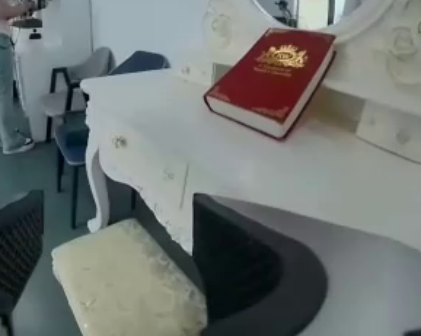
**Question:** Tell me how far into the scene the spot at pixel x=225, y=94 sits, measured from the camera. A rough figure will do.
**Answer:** 44 cm

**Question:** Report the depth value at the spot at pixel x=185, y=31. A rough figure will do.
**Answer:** 77 cm

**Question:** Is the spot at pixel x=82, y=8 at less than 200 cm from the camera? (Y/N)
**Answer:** Y

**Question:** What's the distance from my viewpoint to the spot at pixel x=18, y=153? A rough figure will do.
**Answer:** 127 cm

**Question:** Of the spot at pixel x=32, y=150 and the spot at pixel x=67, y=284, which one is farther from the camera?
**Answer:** the spot at pixel x=32, y=150

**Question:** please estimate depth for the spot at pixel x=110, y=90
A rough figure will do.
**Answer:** 55 cm

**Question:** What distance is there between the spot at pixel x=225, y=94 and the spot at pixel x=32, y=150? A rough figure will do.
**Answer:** 162 cm

